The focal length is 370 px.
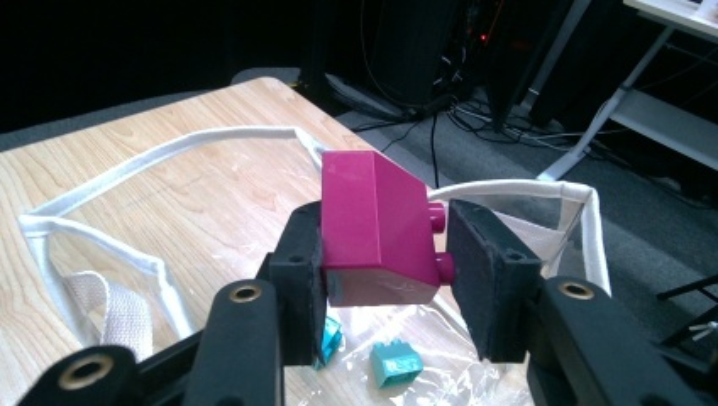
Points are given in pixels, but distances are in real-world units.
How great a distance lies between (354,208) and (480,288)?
3.4cm

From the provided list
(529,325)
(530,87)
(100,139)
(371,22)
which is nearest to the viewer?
(529,325)

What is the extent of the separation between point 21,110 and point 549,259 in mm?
1463

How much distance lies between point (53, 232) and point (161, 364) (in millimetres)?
170

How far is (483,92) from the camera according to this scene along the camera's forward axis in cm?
211.6

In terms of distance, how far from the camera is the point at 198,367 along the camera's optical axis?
0.049 metres

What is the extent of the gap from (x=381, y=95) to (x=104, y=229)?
1505 millimetres

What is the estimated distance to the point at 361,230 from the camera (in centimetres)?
8.6

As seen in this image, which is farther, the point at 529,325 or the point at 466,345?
the point at 466,345

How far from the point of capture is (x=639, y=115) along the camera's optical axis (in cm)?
158.9

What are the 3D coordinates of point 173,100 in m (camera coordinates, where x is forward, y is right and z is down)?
(1.367, -0.689, -0.388)

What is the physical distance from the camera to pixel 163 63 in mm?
1286

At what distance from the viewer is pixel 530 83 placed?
2027 mm

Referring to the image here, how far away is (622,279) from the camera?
1.328 metres

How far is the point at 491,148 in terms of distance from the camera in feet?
5.864

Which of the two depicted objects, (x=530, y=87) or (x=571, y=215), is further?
(x=530, y=87)

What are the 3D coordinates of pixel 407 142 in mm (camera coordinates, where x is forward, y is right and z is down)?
(1702, 228, -285)

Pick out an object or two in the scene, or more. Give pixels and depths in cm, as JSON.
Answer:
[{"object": "magenta brick", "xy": [378, 229], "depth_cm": 8.6}]
